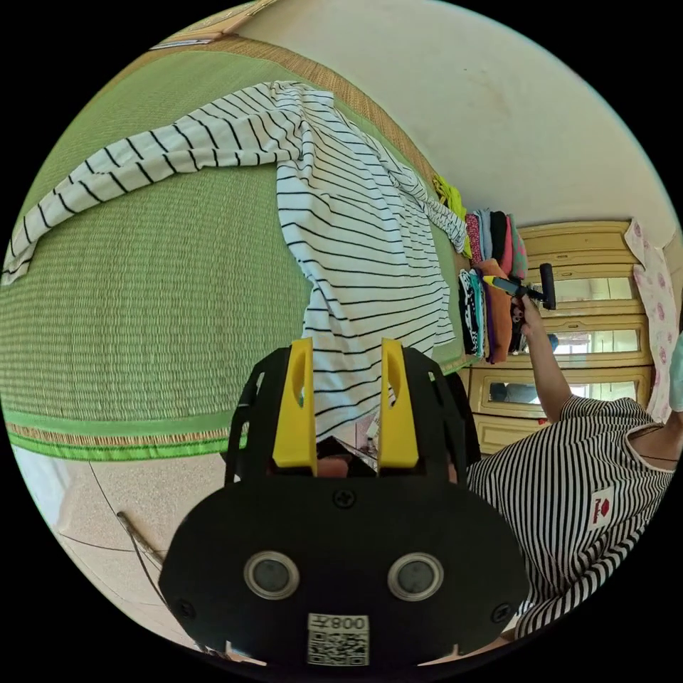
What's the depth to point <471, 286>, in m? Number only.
0.813
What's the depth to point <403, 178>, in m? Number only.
0.415
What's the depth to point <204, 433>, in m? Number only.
0.155
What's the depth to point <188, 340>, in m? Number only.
0.153
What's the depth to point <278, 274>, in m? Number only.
0.224
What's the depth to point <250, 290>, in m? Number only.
0.199
